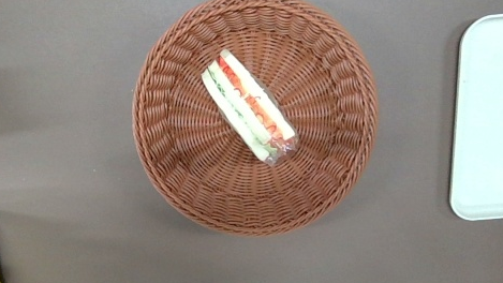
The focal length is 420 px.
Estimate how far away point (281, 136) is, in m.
0.429
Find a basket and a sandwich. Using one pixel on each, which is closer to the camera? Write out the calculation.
Basket: pixel (172, 135), depth ≈ 55.0 cm
Sandwich: pixel (249, 105), depth ≈ 45.2 cm
Compare the depths: 45.2 < 55.0
Closer: sandwich
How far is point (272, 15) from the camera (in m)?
0.474
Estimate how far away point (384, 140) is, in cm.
55.2
